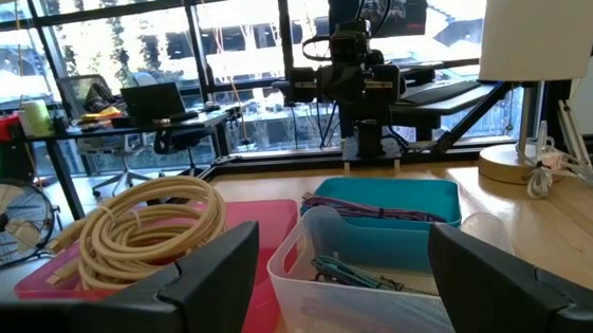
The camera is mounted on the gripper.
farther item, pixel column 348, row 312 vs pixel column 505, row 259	pixel column 348, row 312
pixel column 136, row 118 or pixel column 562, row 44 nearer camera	pixel column 562, row 44
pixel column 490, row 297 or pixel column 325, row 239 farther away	pixel column 325, row 239
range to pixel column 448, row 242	8.9 cm
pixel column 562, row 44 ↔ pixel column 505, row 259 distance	58.0 cm
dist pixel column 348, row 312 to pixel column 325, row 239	13.7 cm
